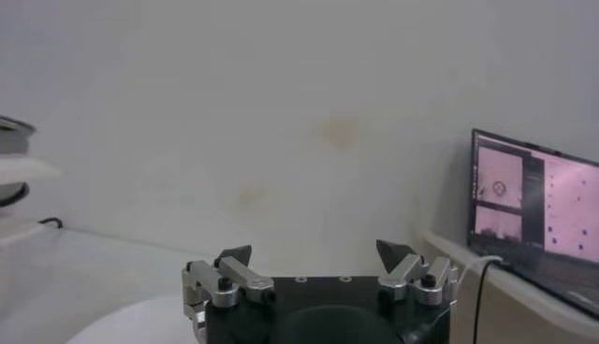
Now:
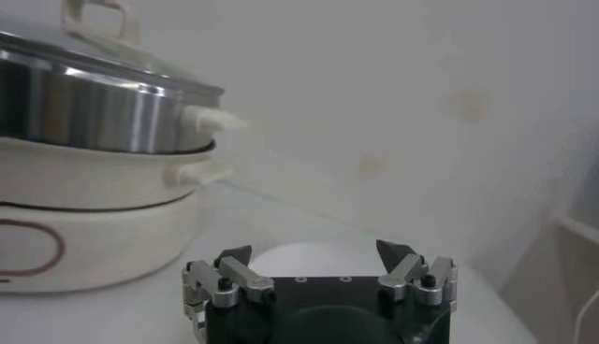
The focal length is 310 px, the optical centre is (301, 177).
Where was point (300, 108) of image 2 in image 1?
[171, 143]
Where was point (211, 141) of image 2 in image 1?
[14, 193]
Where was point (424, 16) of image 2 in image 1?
[289, 52]
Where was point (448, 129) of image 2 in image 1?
[322, 158]
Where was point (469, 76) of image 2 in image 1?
[335, 107]
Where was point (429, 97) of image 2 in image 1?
[300, 128]
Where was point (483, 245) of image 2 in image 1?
[365, 266]
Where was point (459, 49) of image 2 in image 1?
[323, 83]
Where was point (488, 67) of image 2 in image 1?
[350, 100]
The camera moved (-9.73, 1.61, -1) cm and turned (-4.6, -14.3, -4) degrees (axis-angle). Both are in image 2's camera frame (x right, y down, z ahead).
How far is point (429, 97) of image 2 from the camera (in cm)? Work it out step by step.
Match in image 1: (300, 128)
Lens distortion: small
Without the rotation = (300, 128) rotated by (4.6, 14.3, 4) degrees = (384, 103)
Shift in x = 384 − 429 = -45 px
Pixels from centre = 384 − 301 = 83 px
Depth = (focal length × move right − pixels from centre × move ahead) / shift = (310 × (-9.73) − 83 × (-1)) / (-45) = (-3016.3 − (-83)) / (-45) = -2933.3 / (-45) = 65.2 cm
